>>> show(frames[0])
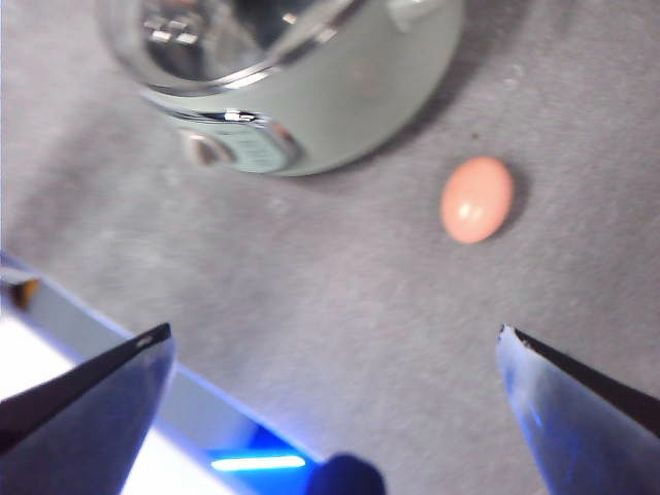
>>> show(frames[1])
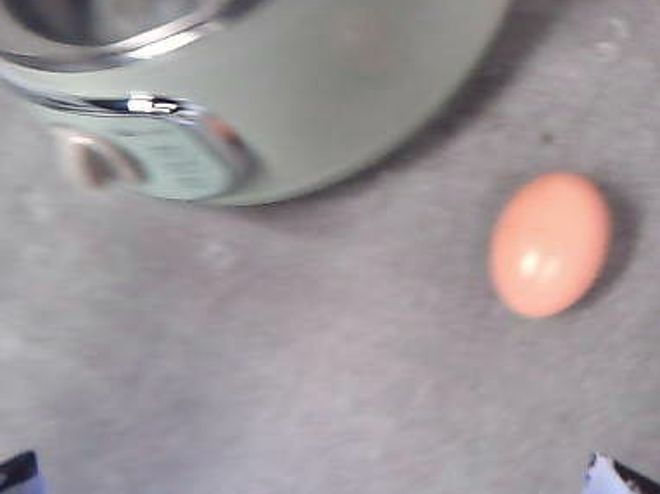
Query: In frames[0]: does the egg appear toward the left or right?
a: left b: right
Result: b
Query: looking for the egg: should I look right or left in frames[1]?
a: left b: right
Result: b
